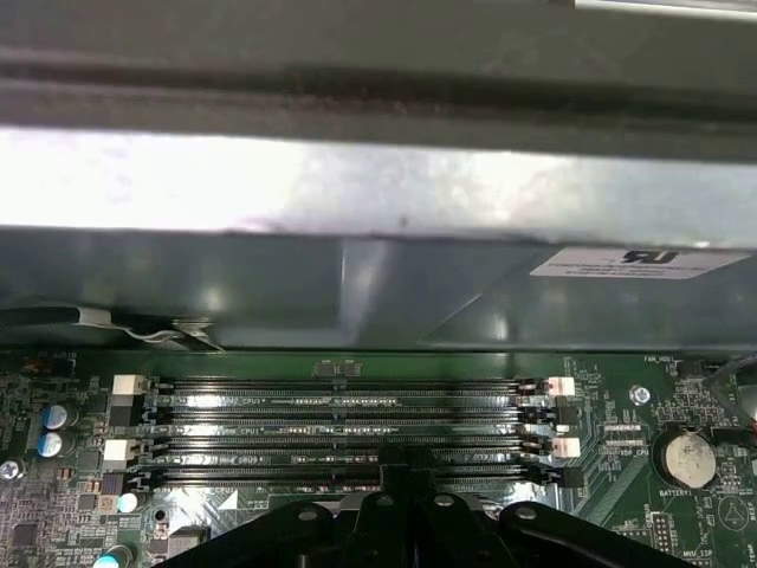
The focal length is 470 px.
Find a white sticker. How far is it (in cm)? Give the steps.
Pixel: (574, 260)
Opposite edges: (546, 262), (728, 265)
Apparent span = sqrt((728 - 546)**2 + (265 - 262)**2) = 182 px
True span ~ 3.2 cm
Depth = focal length * true span / apparent span = 470 * 3.2 / 182 = 8.3 cm
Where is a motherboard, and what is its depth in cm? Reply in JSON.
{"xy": [137, 454], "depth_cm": 15.3}
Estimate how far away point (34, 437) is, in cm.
16.4
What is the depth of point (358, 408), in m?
0.174
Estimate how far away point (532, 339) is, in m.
0.160
